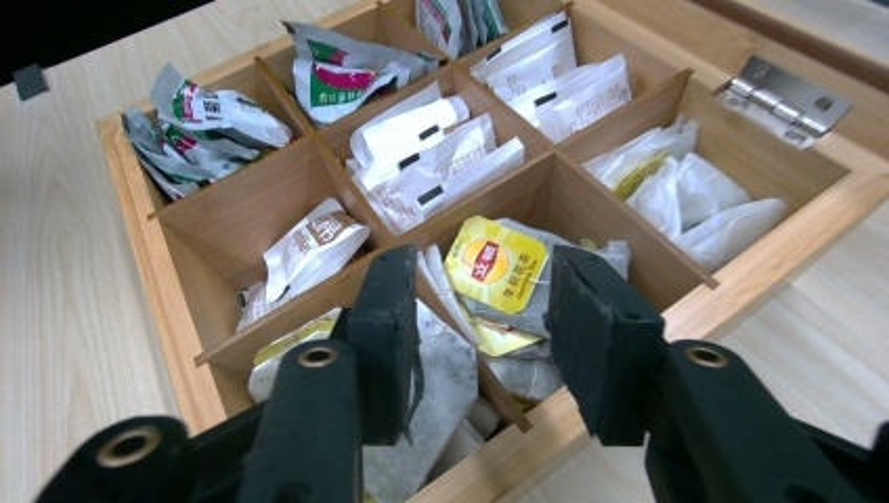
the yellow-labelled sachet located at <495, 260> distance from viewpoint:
159 mm
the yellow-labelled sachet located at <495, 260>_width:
32 mm
